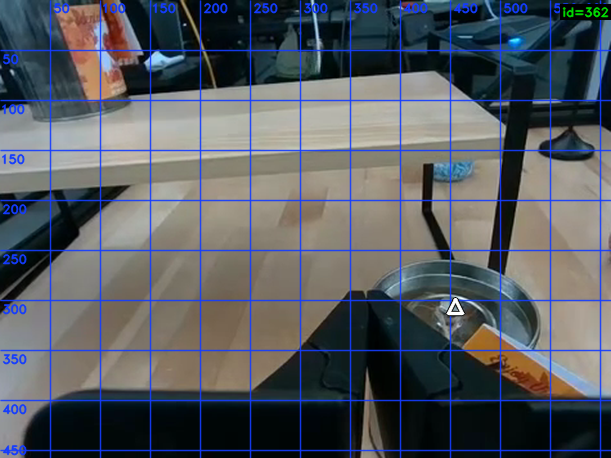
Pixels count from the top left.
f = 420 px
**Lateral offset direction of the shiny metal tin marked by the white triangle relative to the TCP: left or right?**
right

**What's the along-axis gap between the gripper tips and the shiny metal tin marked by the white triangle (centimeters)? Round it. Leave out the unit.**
8

